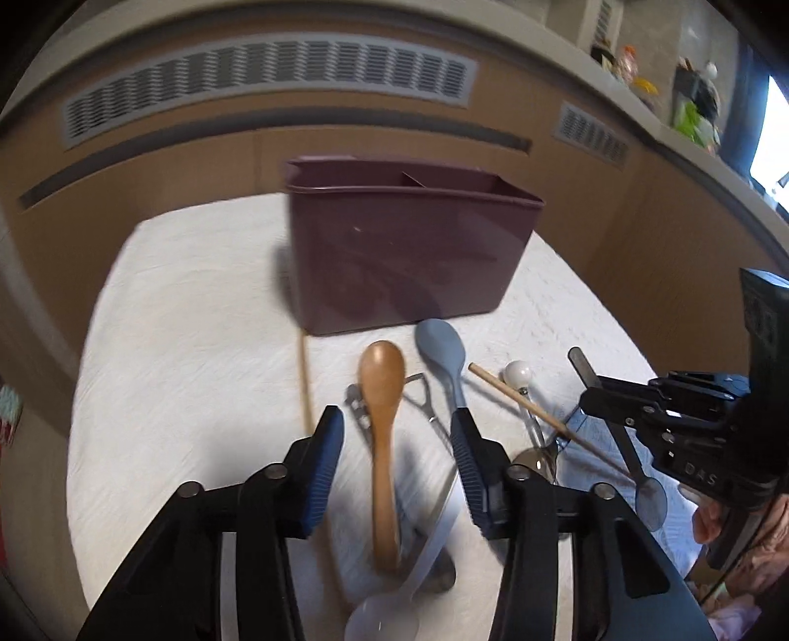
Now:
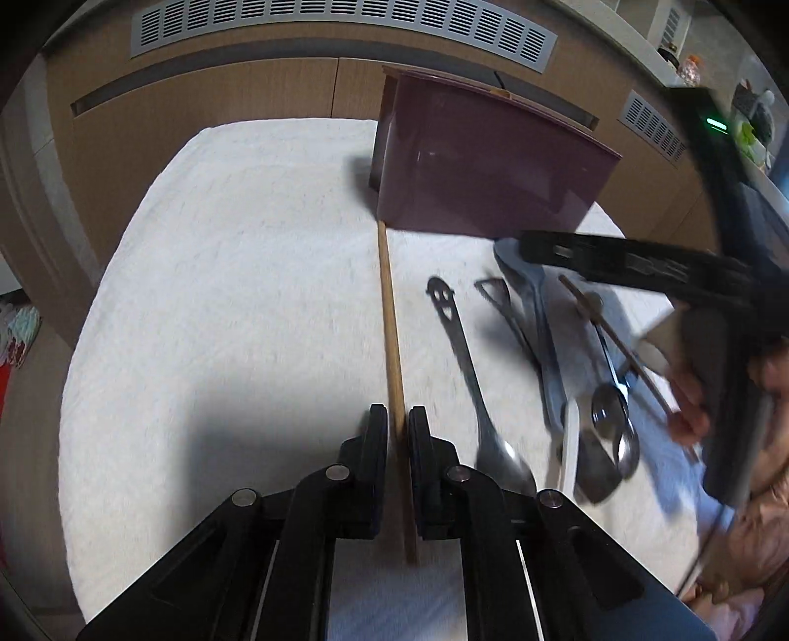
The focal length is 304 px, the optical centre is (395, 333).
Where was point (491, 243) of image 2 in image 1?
[412, 329]
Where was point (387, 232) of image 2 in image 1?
[307, 341]
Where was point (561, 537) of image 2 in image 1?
on the gripper
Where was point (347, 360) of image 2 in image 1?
hidden
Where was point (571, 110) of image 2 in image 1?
[504, 140]
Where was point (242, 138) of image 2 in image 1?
[177, 234]
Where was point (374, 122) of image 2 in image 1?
hidden
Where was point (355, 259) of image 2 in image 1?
[279, 377]
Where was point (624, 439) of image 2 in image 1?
hidden
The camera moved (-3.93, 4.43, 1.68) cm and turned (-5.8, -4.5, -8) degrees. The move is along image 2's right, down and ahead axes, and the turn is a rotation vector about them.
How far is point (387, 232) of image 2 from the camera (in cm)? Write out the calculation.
Match in image 1: (307, 341)
Lens distortion: small
Corrected for the turn = (307, 341) rotated by (5.8, 4.5, 8) degrees = (334, 300)
Shift in y = 300 - 232 = 68 px
Pixels from centre = 300 - 333 = -33 px
Depth = (focal length × move down - pixels from centre × move ahead) / shift = (304 × 4.43 - (-33) × 1.68) / 68 = (1346.72 - (-55.44)) / 68 = 1402.16 / 68 = 20.6 cm
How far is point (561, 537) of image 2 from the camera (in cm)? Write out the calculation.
Match in image 1: it moves with the camera, so can't triangulate
Depth by eye ≈ 4.8 cm
